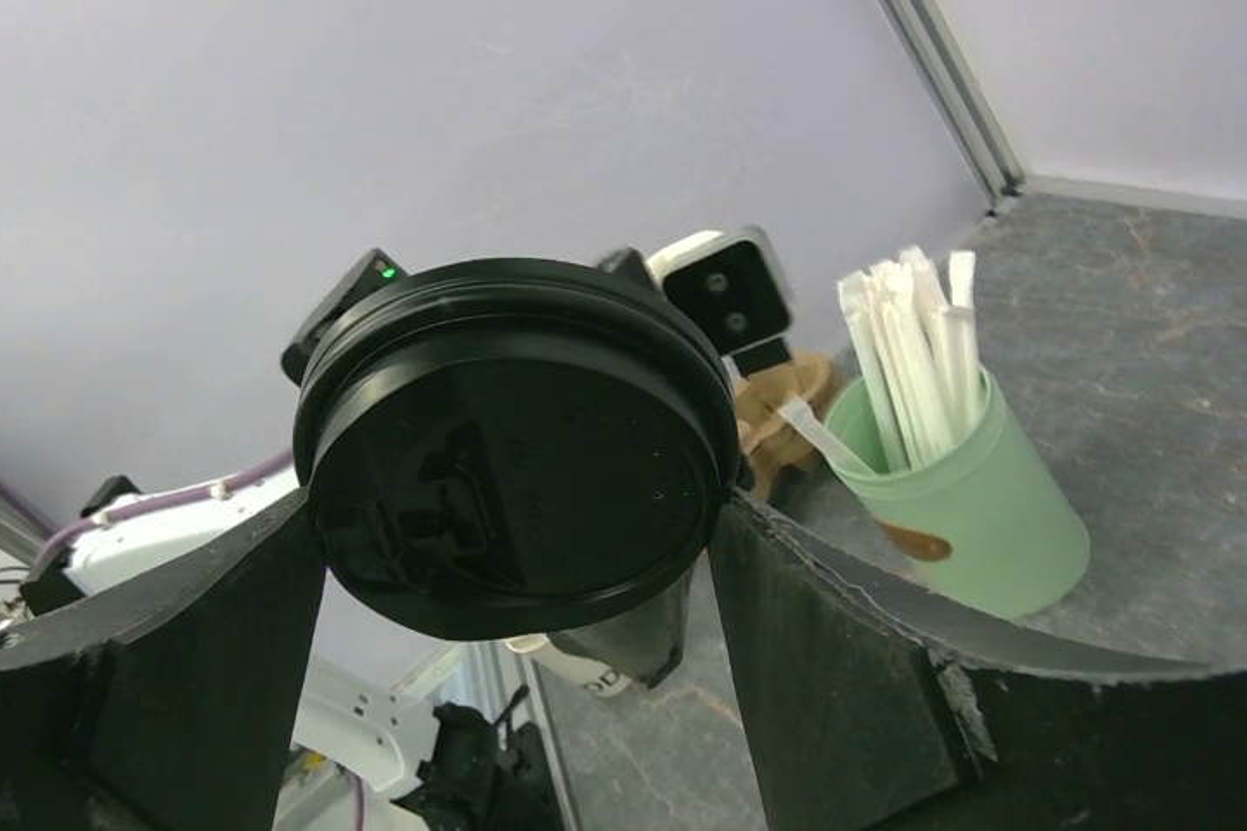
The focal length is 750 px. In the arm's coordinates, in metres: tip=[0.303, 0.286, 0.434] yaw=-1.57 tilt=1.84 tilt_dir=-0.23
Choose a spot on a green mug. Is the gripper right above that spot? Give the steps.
Green mug: at (974, 511)
Going straight down, the gripper lands at: (516, 502)
Offset right in the picture ~ 0.089 m
Offset up in the picture ~ 0.232 m
Picture right, in the arm's axes = (cos(yaw), sin(yaw)) = (cos(-1.57), sin(-1.57)) = (0.001, -1.000)
Picture up, in the arm's axes = (-sin(yaw), cos(yaw)) = (1.000, 0.001)
Move = offset right * picture right + offset up * picture up = 0.089 * (0.001, -1.000) + 0.232 * (1.000, 0.001) = (0.232, -0.089) m
Target = tip + move = (0.303, 0.286) + (0.232, -0.089) = (0.535, 0.197) m
Distance to move = sqrt(0.232**2 + (-0.089)**2) = 0.248 m
Lined up (within 0.02 m)? 0.248 >= 0.02, so no
